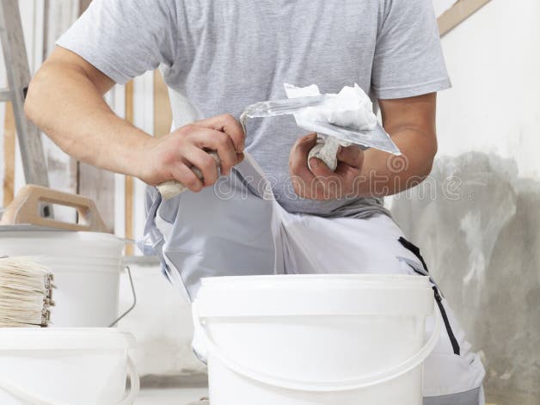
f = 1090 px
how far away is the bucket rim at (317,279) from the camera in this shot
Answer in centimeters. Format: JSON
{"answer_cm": 132.1}
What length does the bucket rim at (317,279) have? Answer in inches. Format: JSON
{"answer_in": 11.0}
